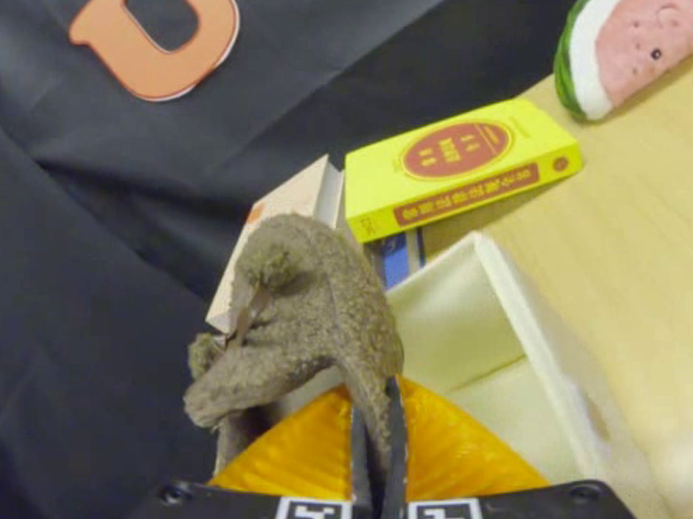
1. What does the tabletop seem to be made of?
It looks like light-coloured wood.
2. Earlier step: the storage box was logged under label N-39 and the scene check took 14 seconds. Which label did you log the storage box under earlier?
Label N-39.
3. Between the watermelon-slice plush at x=641, y=35 and the yellow book at x=461, y=167, what's the distance (inches)? Just the number.
11.5
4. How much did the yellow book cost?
I can't tell from the photo.
5. Range to the watermelon-slice plush at x=641, y=35 (inches)? Just the number.
14.8
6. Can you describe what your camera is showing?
My orange-fingered gripper is holding a fuzzy grey-brown item next to an open cream box, with books and a watermelon-slice plush on a light wooden table in front of dark fabric.
